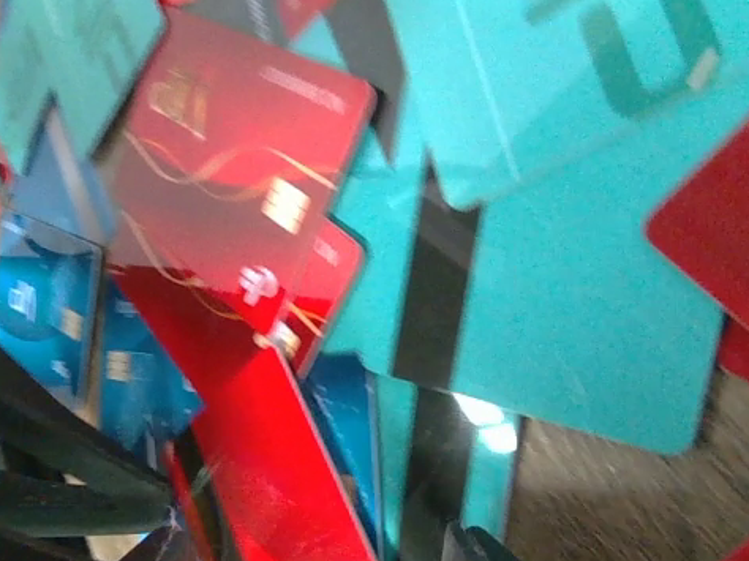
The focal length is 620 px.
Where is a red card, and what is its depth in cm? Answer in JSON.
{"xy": [242, 128], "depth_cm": 13.9}
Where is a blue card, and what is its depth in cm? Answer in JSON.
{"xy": [84, 24], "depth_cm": 19.2}
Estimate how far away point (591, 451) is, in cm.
8.8
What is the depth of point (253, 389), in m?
0.136
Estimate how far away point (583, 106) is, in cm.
8.7
